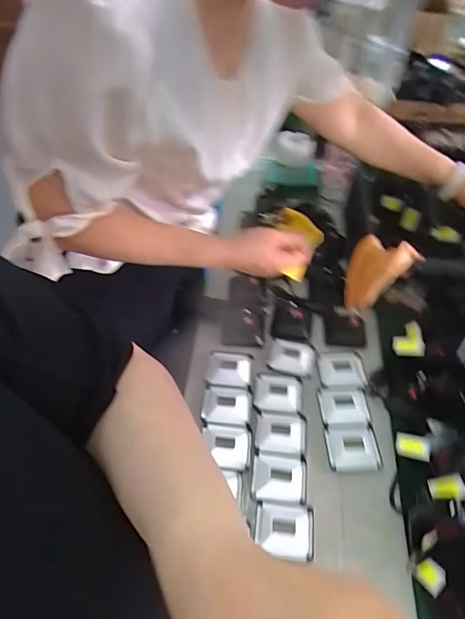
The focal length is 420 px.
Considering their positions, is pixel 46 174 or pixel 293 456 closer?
pixel 46 174

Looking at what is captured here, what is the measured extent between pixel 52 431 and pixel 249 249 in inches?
15.12

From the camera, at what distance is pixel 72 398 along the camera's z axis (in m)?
0.246

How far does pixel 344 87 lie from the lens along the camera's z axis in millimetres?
705

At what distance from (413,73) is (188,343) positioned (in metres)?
1.511

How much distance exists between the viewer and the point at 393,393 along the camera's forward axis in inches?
28.86

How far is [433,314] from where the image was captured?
785mm

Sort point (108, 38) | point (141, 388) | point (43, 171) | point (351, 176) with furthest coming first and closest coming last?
point (351, 176), point (43, 171), point (108, 38), point (141, 388)

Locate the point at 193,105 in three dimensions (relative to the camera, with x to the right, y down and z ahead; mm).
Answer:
(-52, -273, 565)

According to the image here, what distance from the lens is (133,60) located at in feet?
1.322

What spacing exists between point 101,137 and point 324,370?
0.510 meters

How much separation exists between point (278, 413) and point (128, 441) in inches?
18.36

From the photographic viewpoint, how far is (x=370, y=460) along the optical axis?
63.9cm

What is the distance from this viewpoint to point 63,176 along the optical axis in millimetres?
440

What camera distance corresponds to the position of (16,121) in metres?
0.423

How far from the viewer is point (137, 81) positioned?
432 mm

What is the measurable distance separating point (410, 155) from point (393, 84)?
0.215 m

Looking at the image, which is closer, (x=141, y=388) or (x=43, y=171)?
(x=141, y=388)

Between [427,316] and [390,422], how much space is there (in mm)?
220

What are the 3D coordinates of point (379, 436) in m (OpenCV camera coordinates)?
(0.240, 0.208, 0.688)

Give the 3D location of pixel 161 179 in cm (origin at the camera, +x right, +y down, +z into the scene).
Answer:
(-9.1, -16.6, 53.9)

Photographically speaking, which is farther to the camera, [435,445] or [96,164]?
[435,445]

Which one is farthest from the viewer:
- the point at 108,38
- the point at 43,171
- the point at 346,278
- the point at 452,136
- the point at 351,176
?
the point at 452,136
